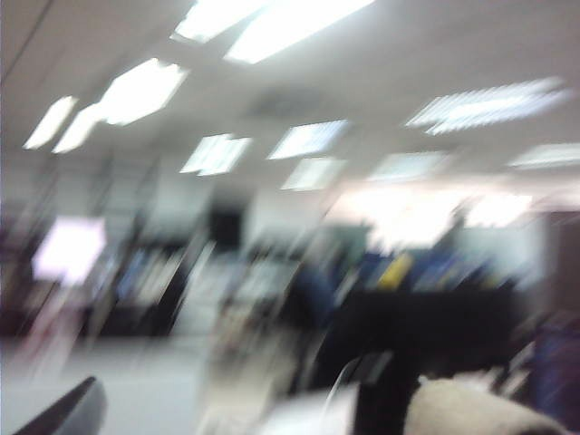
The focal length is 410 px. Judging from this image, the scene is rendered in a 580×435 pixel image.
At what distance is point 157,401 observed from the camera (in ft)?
2.218

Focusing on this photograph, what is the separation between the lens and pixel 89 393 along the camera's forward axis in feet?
0.289

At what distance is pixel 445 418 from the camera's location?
0.084 m

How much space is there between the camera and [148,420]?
0.669 meters

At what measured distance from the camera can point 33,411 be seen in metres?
0.622

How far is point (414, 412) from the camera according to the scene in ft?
0.311
